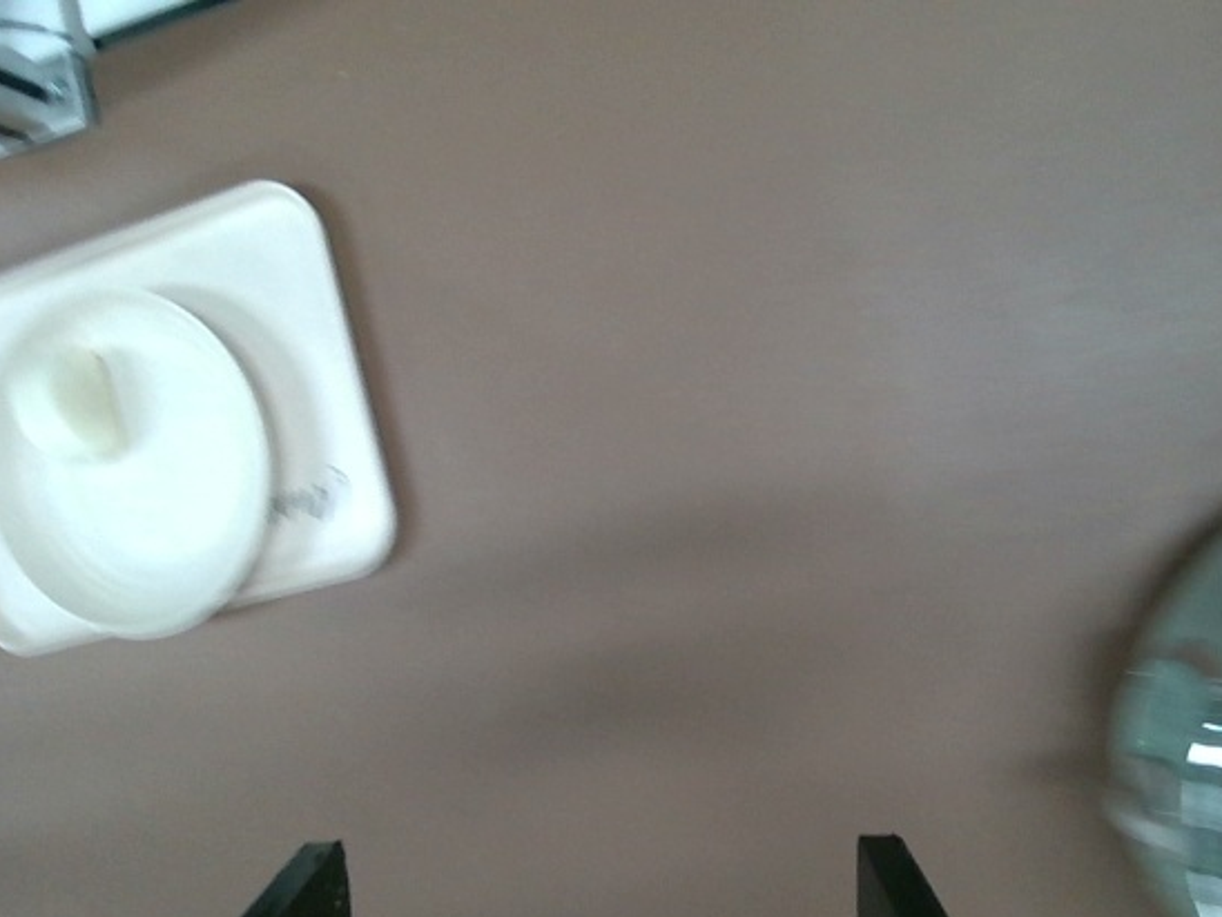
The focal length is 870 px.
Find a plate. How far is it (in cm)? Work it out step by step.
Position in the image: (157, 523)
Edge pixels: (128, 291), (128, 636)
Apparent size = 636 − 291 = 345 px
Real size ≈ 20.5 cm
Depth = focal length × real size ÷ apparent size = 870 × 20.5 ÷ 345 = 51.7 cm
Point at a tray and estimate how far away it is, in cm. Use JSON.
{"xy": [311, 293], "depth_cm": 47.5}
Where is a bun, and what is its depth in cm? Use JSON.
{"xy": [79, 391], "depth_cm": 49.2}
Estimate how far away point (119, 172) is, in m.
0.50
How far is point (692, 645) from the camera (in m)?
0.45
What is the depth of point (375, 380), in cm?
47.5
